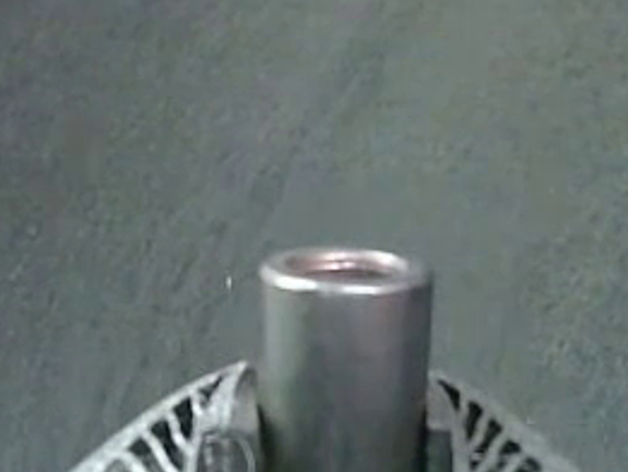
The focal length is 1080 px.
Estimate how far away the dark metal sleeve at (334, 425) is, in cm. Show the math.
Physical size ≈ 1.8 cm
Opposite edges: (264, 424), (423, 428)
Size in the image = √((423 − 264)² + (428 − 424)²) = 159 px
Distance from the camera = focal length × physical size ÷ size in the image = 1080 × 1.8 ÷ 159 = 12.2 cm
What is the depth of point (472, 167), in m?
0.245
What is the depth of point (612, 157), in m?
0.233
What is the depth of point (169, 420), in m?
0.117
